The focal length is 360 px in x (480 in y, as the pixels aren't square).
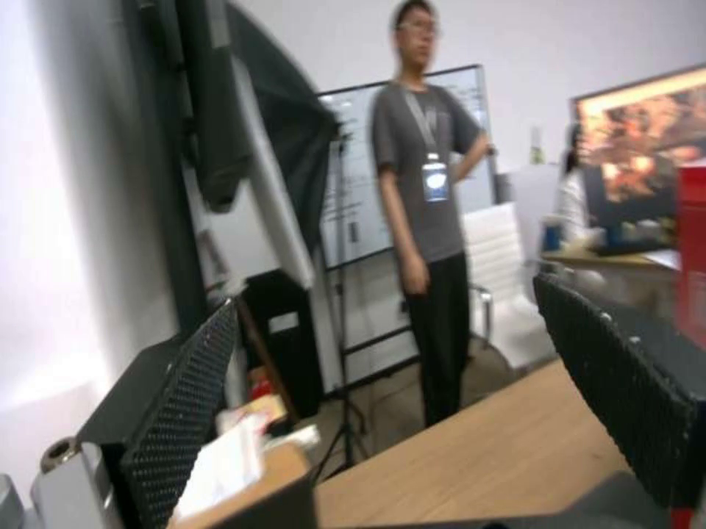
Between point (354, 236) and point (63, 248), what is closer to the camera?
point (63, 248)

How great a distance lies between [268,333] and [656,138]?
2083 millimetres

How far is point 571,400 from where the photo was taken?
0.611 meters

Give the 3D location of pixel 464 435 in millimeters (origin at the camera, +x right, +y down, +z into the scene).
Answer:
(182, 210, 582)

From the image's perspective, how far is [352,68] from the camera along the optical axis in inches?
100.30

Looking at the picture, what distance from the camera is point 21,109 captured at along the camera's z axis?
43.0cm

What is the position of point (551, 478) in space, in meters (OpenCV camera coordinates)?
(0.265, 0.215, 0.473)

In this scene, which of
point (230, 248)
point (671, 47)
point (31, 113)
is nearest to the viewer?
point (31, 113)

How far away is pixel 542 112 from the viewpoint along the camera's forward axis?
303.0 centimetres

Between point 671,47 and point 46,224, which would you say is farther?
point 671,47

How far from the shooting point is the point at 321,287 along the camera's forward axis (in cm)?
255.9

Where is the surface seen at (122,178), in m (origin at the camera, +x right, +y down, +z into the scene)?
(-0.366, -0.102, 0.565)

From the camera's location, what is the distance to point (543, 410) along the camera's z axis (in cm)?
60.0

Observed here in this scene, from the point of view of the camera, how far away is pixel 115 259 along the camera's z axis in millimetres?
498

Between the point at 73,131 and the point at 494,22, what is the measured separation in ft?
10.357

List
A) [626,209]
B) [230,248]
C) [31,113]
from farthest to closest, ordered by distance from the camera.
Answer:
[230,248]
[626,209]
[31,113]

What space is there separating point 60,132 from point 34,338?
0.197 meters

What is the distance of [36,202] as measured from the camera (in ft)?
1.418

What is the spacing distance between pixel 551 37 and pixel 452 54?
97.2 cm

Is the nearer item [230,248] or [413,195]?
[413,195]

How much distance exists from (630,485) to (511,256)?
68.85 inches

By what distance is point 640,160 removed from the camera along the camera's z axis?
4.205 feet

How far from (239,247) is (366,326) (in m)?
1.043
